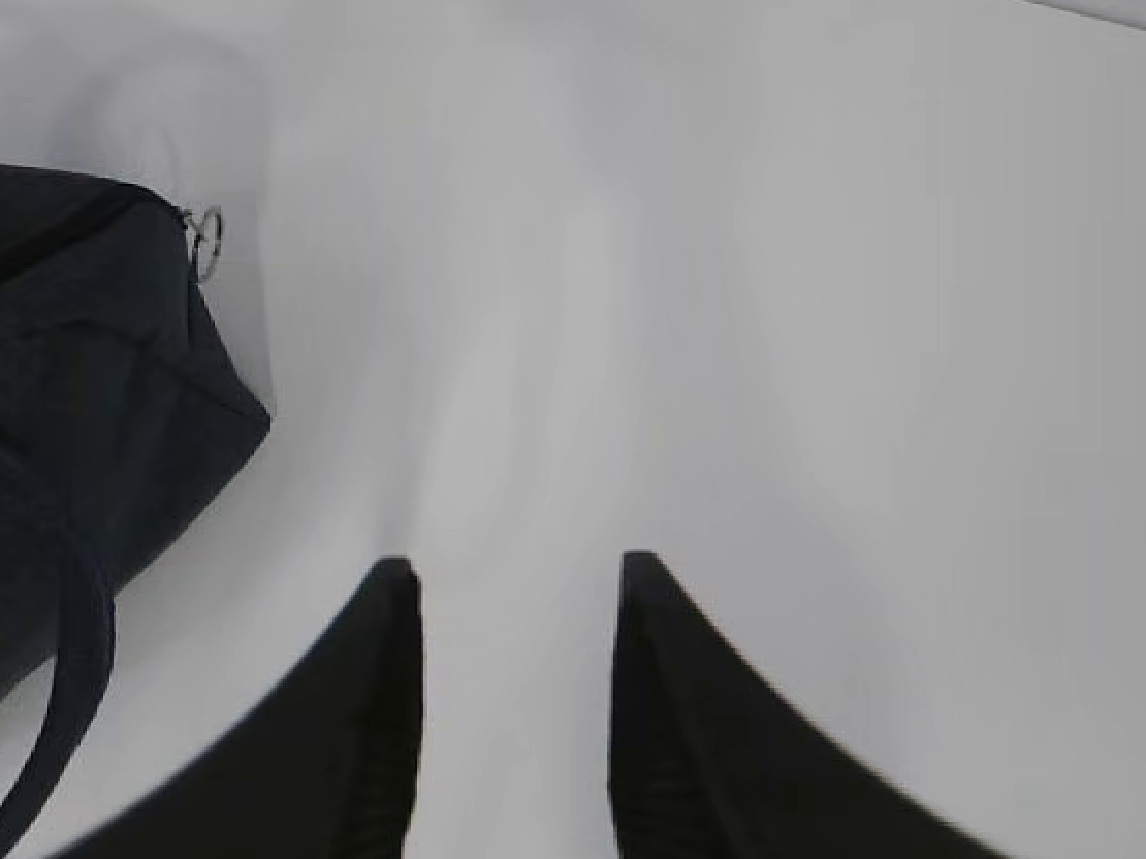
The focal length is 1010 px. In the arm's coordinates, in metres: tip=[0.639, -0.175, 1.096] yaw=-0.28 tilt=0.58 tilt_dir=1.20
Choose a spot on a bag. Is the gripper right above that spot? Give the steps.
Bag: pixel (56, 409)
Where the gripper would land: (458, 581)
Error right in the image ≈ -0.119 m
Error up in the image ≈ 0.053 m
Image right, in the arm's axes = (cos(yaw), sin(yaw)) = (cos(-0.28), sin(-0.28)) = (0.961, -0.276)
Image up, in the arm's axes = (-sin(yaw), cos(yaw)) = (0.276, 0.961)
Move = error right × image right + error up × image up = -0.119 × (0.961, -0.276) + 0.053 × (0.276, 0.961) = (-0.100, 0.084) m
Target = tip + move = (0.639, -0.175) + (-0.100, 0.084) = (0.539, -0.091) m
Length of the move = √((-0.100)² + 0.084²) = 0.131 m
Lined up (within 0.02 m)? 0.131 ≥ 0.02, so no
